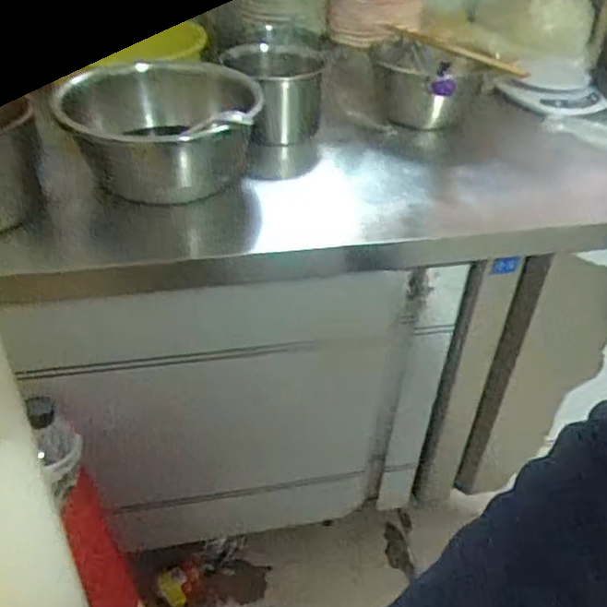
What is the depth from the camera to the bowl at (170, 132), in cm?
75.5
